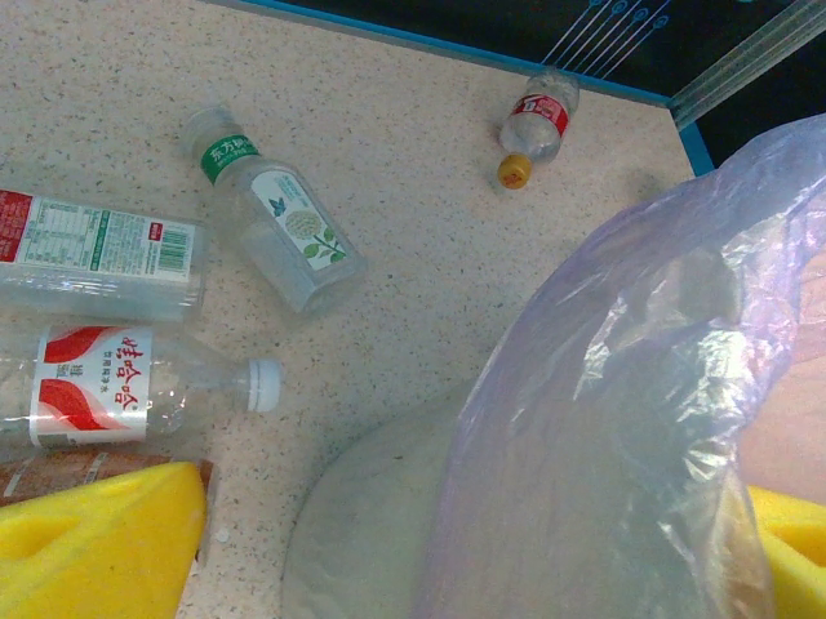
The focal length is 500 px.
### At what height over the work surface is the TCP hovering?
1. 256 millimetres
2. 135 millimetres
1

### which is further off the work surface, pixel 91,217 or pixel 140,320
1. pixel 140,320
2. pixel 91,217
2

